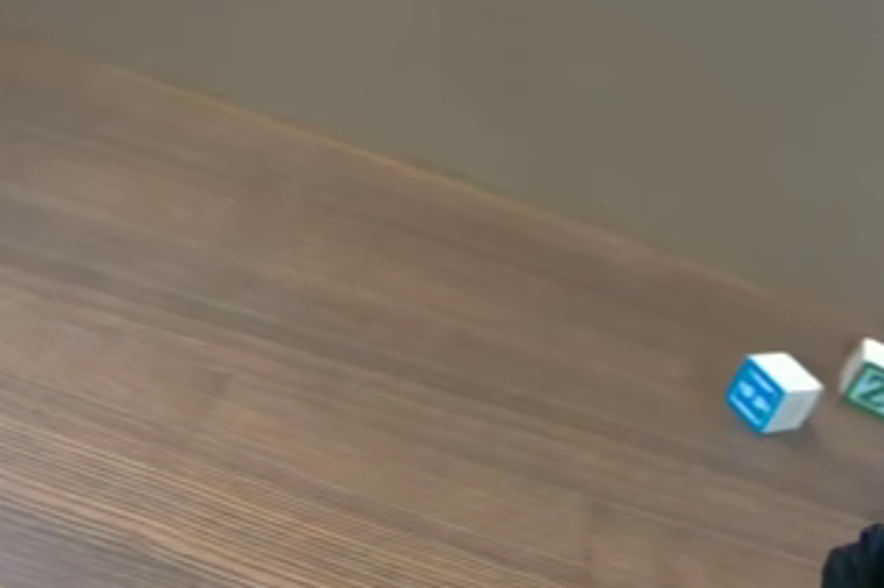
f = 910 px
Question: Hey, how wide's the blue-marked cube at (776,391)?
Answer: I'd put it at 4.4 cm.

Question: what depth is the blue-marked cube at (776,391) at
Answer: Its depth is about 46.6 cm.

